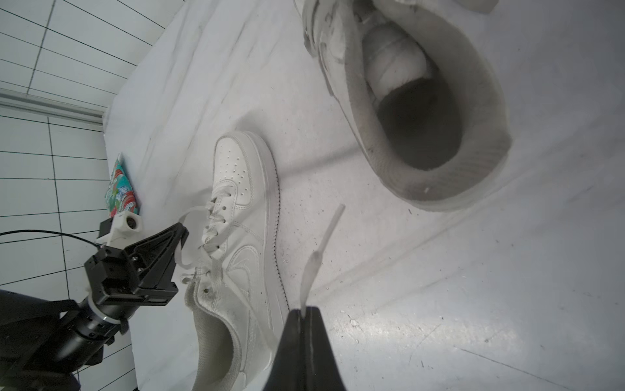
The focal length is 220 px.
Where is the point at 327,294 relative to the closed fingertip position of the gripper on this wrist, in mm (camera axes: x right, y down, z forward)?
(28, 57, 161)

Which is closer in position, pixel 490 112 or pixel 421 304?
pixel 490 112

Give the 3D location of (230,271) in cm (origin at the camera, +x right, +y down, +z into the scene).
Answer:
(-7.6, 7.4, 22.7)

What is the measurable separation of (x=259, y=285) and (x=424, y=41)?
0.805 ft

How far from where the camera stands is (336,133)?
24.3 cm

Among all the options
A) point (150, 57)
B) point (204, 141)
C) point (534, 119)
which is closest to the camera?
point (534, 119)

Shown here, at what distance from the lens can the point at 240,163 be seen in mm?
254

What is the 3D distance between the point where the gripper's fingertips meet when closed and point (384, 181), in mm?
80

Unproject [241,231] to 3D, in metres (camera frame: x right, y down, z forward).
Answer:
(-0.068, 0.037, 0.241)

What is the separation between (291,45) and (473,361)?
13.95 inches

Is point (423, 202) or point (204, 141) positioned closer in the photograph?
point (423, 202)

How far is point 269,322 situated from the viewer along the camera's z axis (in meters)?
0.25

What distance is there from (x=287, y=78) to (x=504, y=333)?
1.039 ft

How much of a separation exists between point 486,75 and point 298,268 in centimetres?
24.0

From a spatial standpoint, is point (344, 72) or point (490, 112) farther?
point (344, 72)

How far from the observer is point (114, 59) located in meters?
0.49

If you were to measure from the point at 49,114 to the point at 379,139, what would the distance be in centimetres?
85.9

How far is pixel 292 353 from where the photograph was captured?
0.224ft

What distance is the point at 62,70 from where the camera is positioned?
0.49m

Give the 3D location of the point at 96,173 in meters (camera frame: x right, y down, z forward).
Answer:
(-0.595, -0.058, 0.627)

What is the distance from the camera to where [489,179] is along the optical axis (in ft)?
0.29

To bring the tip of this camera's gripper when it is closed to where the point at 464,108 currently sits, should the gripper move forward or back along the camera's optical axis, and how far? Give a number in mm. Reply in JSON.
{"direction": "forward", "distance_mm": 22}

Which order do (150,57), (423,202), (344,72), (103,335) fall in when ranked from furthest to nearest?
(150,57)
(103,335)
(344,72)
(423,202)

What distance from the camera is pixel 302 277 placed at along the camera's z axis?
27.3 centimetres

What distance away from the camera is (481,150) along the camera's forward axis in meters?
0.09

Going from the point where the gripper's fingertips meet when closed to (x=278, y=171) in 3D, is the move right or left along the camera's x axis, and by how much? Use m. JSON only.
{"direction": "left", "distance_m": 0.034}

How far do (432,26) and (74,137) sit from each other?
866 mm
